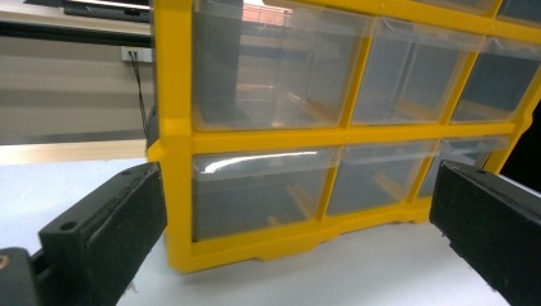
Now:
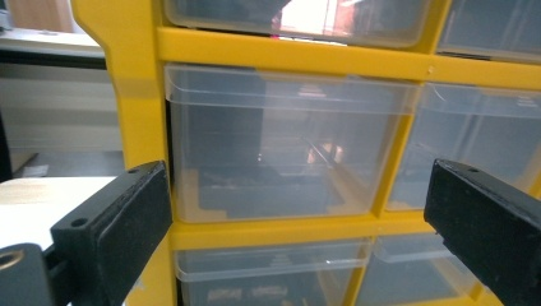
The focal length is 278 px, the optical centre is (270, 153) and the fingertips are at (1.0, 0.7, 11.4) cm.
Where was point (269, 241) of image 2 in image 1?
[266, 145]
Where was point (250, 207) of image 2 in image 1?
[248, 121]
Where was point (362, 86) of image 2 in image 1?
[336, 13]
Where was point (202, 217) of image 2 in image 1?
[214, 127]
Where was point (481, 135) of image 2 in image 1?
[416, 64]
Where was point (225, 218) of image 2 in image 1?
[230, 128]
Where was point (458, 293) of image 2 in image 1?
[398, 200]
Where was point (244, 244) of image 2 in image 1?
[247, 148]
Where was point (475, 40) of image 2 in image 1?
out of view
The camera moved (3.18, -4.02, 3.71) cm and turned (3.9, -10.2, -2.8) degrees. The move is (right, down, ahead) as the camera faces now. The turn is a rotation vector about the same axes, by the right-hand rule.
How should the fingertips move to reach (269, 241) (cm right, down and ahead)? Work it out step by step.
Same point in image 1: (266, 145)
Lens distortion: small
Corrected for the turn = (266, 145) rotated by (-3.9, 10.2, 2.8) degrees = (316, 165)
Parallax in y = 165 - 241 = -76 px
Pixels from centre = 165 - 153 = 12 px
Depth = (focal length * move down - pixels from centre * move ahead) / parallax = (278 * (-4.02) - 12 * 3.71) / (-76) = (-1117.56 - 44.52) / (-76) = -1162.08 / (-76) = 15.3 cm
Right of the camera = (x - centre x) * depth / focal length = (269 - 270) * 15.3 / 278 = -0.1 cm
Down from the camera = (y - centre y) * depth / focal length = (241 - 153) * 15.3 / 278 = 4.8 cm
From the fingertips = (right, down, depth) - fingertips = (-0.1, 4.8, 15.3) - (1.0, 0.7, 11.4) = (-1.1, 4.1, 3.9) cm
Is that point where the fingertips would close? no
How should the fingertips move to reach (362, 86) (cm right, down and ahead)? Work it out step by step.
Same point in image 1: (336, 13)
Lens distortion: small
Corrected for the turn = (336, 13) rotated by (-3.9, 10.2, 2.8) degrees = (395, 33)
Parallax in y = 33 - 86 = -53 px
Pixels from centre = 33 - 153 = -120 px
Depth = (focal length * move down - pixels from centre * move ahead) / parallax = (278 * (-4.02) - (-120) * 3.71) / (-53) = (-1117.56 - (-445.2)) / (-53) = -672.36 / (-53) = 12.7 cm
Right of the camera = (x - centre x) * depth / focal length = (362 - 270) * 12.7 / 278 = 4.2 cm
Down from the camera = (y - centre y) * depth / focal length = (86 - 153) * 12.7 / 278 = -3.1 cm
From the fingertips = (right, down, depth) - fingertips = (4.2, -3.1, 12.7) - (1.0, 0.7, 11.4) = (3.2, -3.8, 1.3) cm
Is that point where the fingertips would close? no
